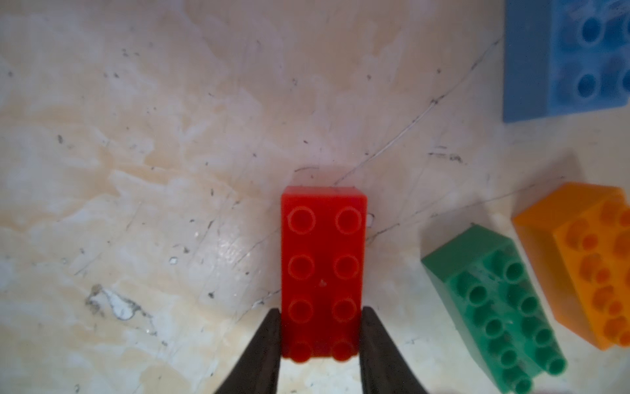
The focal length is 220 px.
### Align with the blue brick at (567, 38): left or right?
right

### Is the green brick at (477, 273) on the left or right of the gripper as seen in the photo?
right

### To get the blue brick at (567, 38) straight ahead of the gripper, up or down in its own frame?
up

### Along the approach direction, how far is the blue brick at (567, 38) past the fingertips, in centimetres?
2.8

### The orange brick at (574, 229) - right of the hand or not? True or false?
True.

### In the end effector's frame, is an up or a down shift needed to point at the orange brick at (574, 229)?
up

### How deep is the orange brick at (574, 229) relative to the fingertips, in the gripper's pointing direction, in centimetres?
1.1

